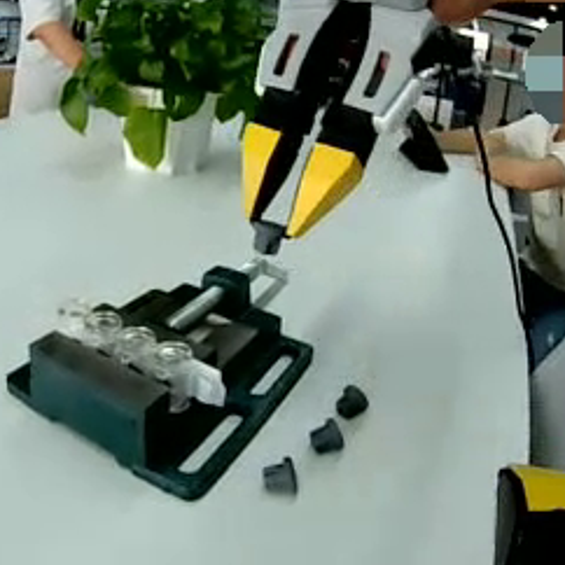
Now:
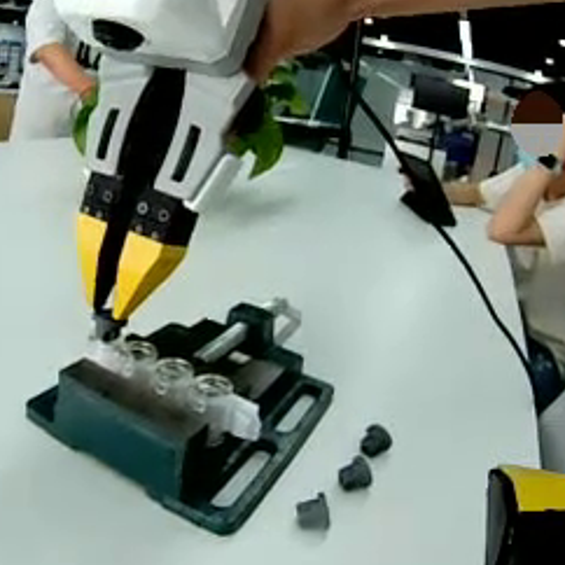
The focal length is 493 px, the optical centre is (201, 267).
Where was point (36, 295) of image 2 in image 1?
[24, 271]
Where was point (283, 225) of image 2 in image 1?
hidden
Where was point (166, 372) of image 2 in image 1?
[132, 340]
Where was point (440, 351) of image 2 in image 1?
[430, 307]
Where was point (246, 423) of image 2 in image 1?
[209, 389]
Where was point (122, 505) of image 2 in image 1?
[94, 473]
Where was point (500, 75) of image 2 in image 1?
[504, 23]
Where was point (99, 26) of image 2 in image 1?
moved
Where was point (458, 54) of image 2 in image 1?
hidden
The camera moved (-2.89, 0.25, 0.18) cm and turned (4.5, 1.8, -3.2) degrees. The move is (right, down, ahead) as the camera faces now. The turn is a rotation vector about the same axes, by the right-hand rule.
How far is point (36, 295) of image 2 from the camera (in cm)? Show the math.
Match in image 1: (24, 271)
Lens distortion: too large to triangulate
Depth by eye ≈ 41.7 cm
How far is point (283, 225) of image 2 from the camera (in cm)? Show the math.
Match in image 1: hidden, so can't triangulate
Depth by eye ≈ 76.7 cm
